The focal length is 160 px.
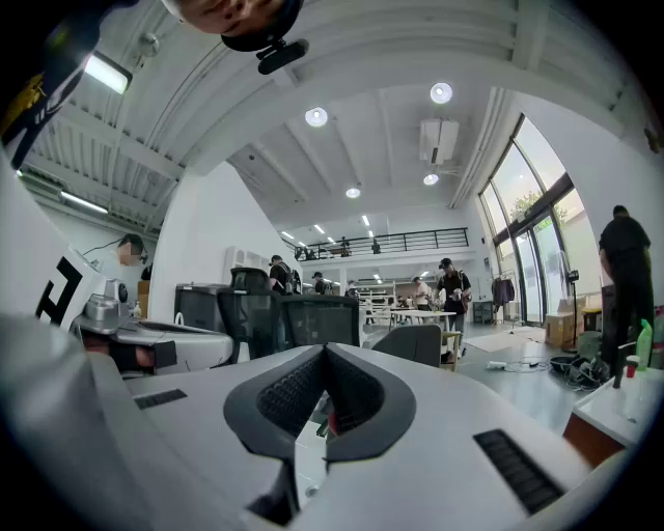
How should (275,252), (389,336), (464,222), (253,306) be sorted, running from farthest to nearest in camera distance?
(464,222) → (275,252) → (253,306) → (389,336)

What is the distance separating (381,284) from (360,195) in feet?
11.075

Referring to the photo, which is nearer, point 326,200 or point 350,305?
point 350,305

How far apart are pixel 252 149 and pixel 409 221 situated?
220.28 inches

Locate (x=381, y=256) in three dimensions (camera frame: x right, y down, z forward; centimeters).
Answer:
(175.9, -31.3, 529.7)

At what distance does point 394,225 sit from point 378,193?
53.06 inches

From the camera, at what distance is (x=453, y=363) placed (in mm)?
942

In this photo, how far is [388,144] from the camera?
3.583 meters

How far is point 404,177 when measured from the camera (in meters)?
4.655

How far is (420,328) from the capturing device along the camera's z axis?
724 millimetres

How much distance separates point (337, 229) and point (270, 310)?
5.586 metres

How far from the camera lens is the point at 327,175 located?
489.9 cm

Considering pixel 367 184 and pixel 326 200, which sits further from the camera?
pixel 326 200

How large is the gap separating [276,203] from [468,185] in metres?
6.897

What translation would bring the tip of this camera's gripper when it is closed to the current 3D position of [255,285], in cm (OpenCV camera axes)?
(-47.1, 7.5, 83.5)

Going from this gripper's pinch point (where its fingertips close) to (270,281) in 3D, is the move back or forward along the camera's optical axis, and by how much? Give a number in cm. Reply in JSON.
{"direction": "forward", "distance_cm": 89.0}

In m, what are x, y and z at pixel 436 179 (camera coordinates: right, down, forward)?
(3.307, -2.690, 4.008)

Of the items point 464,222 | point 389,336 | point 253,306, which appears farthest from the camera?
point 464,222

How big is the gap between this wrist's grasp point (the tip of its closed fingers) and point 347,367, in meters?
0.031

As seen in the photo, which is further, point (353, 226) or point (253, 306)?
point (353, 226)

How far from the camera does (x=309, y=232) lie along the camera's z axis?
6.523 metres

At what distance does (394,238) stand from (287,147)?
14.793 feet

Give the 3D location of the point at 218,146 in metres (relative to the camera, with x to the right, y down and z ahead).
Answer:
(-1.074, -1.141, 1.092)

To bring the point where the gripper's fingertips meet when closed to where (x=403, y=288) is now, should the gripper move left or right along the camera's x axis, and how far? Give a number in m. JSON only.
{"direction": "right", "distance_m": 2.483}

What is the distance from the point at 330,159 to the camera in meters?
4.365

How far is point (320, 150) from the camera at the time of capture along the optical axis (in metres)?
4.065

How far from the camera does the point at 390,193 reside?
5241 millimetres
